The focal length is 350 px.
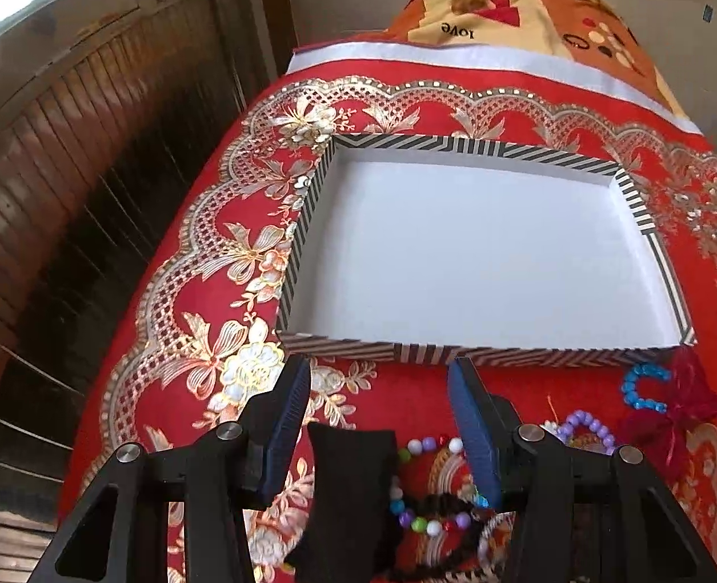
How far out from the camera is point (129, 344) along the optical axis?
26.6 cm

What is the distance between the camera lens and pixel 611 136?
0.357m

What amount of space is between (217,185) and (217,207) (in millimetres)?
38

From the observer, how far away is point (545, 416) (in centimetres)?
20.9

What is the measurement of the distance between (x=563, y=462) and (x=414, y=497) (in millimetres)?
151

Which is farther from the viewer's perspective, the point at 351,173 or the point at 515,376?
the point at 351,173

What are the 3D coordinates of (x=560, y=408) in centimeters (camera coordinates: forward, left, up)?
(21.0, -14.1, -8.4)

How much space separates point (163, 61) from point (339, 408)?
52.9 centimetres

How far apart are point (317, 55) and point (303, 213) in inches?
13.07

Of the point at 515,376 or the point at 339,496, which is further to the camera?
the point at 515,376

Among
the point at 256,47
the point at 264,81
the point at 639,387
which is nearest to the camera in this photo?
the point at 639,387

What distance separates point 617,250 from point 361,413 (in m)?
0.283

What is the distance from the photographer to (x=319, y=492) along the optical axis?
17.5cm

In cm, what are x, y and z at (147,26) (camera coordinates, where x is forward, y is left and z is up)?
(32.0, 30.2, 36.3)

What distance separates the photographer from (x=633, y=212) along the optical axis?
0.275 metres

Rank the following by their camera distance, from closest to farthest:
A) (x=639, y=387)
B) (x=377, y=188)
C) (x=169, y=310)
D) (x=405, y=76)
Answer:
(x=639, y=387)
(x=169, y=310)
(x=377, y=188)
(x=405, y=76)

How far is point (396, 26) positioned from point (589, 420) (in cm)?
62.5

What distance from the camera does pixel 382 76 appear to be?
0.408m

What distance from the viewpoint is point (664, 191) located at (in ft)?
1.051

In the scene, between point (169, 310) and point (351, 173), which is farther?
point (351, 173)

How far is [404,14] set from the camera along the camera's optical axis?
0.488 m

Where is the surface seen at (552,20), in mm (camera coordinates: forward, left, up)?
(418, -339, 484)

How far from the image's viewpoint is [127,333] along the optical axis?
0.892ft
